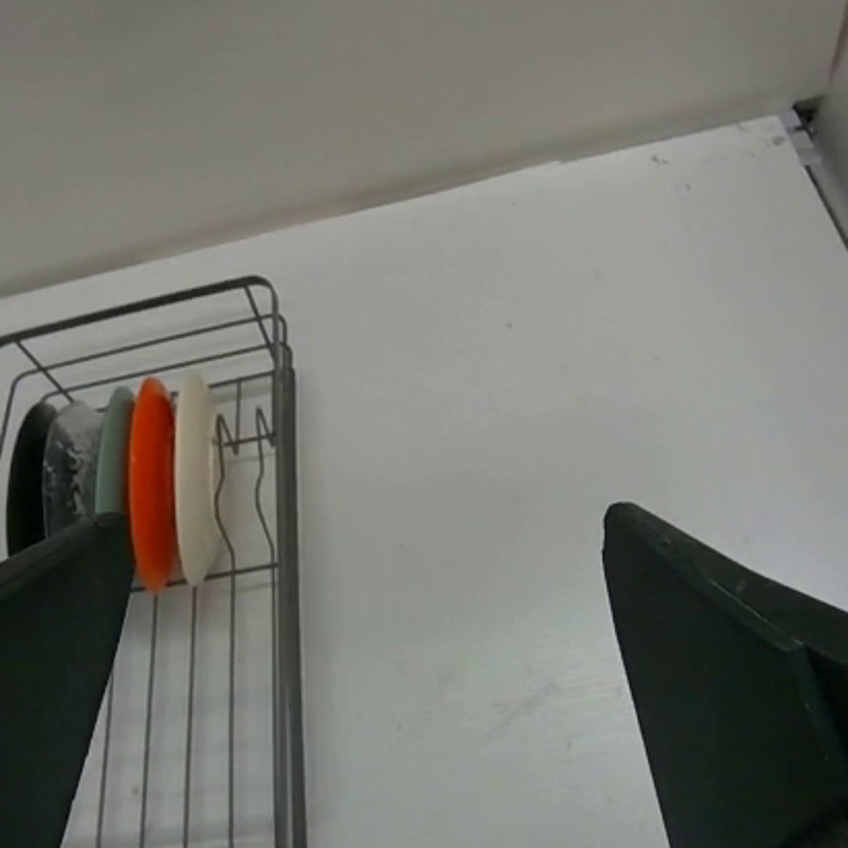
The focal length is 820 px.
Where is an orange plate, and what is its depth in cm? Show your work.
Pixel: (153, 417)
Edge pixels: (150, 378), (153, 591)
Apparent size = √((153 - 150)² + (591 - 378)²) = 213 px
Real size ≈ 14.1 cm
Depth = focal length · real size / apparent size = 820 · 14.1 / 213 = 54.3 cm
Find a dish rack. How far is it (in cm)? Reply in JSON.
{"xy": [190, 809], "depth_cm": 52.6}
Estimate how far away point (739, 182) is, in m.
0.68
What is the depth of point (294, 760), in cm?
52.1
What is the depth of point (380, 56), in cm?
65.2
